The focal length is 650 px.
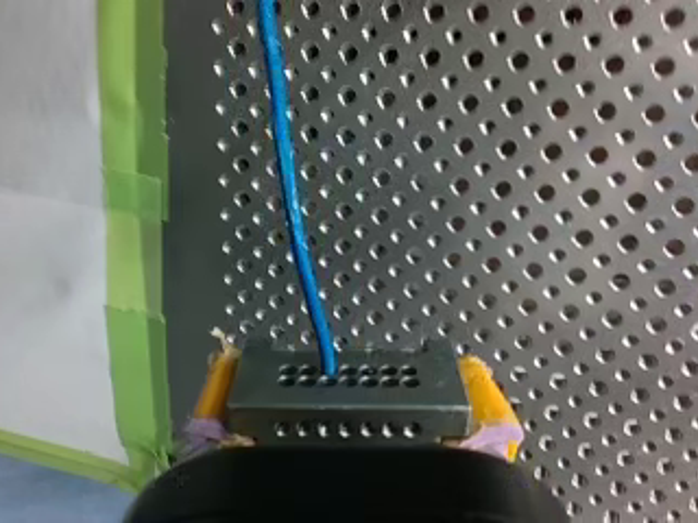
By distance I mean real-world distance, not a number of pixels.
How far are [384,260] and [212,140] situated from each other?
11.4 cm

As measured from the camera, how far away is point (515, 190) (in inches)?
12.59

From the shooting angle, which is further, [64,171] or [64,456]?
[64,456]

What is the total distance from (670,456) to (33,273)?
1.308ft

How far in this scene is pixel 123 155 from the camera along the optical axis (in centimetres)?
38.0

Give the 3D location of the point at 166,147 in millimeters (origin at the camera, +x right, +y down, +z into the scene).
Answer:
(-102, -64, 369)

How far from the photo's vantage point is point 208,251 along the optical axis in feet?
1.26

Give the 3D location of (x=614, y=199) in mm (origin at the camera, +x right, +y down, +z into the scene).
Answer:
(123, -29, 307)

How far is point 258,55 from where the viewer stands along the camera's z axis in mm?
336

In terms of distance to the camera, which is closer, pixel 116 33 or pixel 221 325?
pixel 116 33

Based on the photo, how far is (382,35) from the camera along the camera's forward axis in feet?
1.03

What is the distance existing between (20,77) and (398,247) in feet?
0.81

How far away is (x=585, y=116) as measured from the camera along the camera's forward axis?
30.0 centimetres

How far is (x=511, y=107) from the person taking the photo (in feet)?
1.02

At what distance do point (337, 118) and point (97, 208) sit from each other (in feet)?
0.55

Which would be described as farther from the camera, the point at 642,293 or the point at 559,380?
the point at 559,380

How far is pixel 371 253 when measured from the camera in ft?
1.16
